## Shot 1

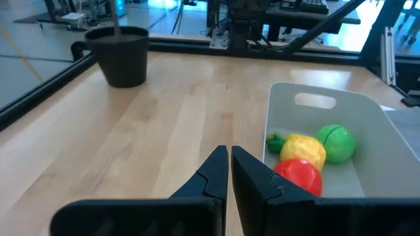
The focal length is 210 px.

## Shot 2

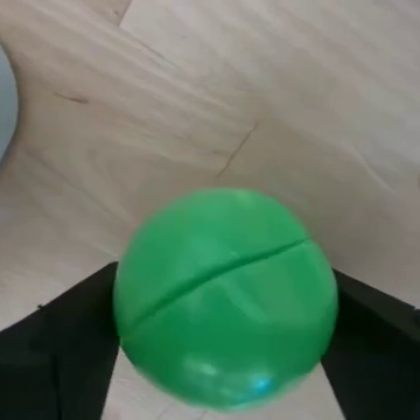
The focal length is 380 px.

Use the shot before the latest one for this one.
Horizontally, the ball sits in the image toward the right.
